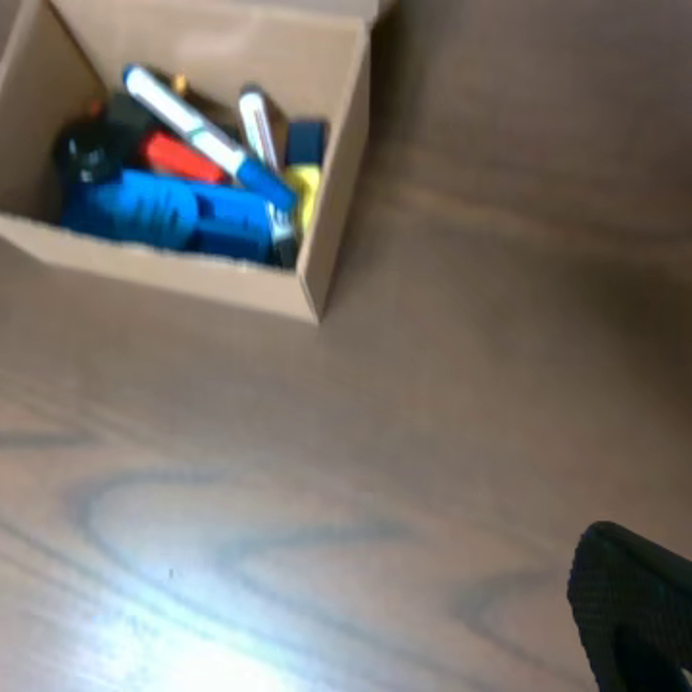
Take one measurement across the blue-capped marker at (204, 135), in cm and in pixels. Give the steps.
Actual size ≈ 13.6 cm
Opposite edges: (123, 71), (293, 206)
Size in the image = sqrt((293 - 123)^2 + (206 - 71)^2) = 217 px
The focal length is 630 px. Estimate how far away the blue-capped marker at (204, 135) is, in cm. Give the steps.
Depth = focal length * actual size / size in the image = 630 * 13.6 / 217 = 39.5 cm
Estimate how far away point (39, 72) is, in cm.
36.2
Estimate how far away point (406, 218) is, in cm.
39.1
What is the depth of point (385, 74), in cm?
41.2
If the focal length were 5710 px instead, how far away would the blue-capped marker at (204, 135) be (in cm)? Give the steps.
Depth = focal length * actual size / size in the image = 5710 * 13.6 / 217 = 357.9 cm
